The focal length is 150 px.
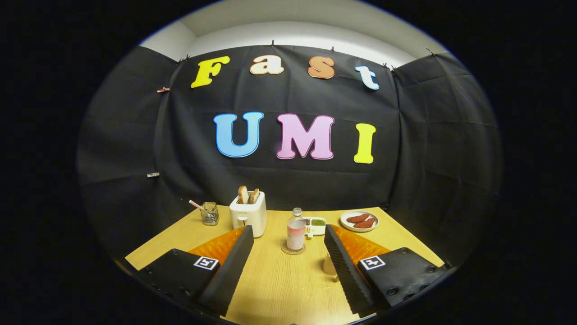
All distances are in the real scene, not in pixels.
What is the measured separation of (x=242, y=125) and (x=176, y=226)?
742 millimetres

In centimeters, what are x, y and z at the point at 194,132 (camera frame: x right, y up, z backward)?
(-63.5, 26.8, -77.6)

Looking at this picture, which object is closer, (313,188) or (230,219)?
(230,219)

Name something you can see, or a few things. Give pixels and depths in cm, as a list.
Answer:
- coaster [293,253]: 43.7 cm
- bottle [295,231]: 42.6 cm
- cup [329,265]: 31.3 cm

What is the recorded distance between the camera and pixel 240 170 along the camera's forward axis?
84.7 cm

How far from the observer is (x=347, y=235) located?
0.11 metres

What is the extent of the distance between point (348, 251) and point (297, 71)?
112.6 centimetres

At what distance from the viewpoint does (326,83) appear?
2.812ft

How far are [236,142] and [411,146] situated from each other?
4.163 feet

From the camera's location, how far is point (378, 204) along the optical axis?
1.01 meters

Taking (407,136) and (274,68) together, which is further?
(407,136)

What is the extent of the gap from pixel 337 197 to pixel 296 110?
69.4 centimetres

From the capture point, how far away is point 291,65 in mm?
812

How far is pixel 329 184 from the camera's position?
915 millimetres

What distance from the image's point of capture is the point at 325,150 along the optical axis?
88.8 cm

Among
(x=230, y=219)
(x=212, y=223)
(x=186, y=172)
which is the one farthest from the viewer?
(x=186, y=172)

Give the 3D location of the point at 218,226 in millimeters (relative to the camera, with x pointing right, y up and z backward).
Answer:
(-334, -299, -555)

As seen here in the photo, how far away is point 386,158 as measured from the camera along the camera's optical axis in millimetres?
970
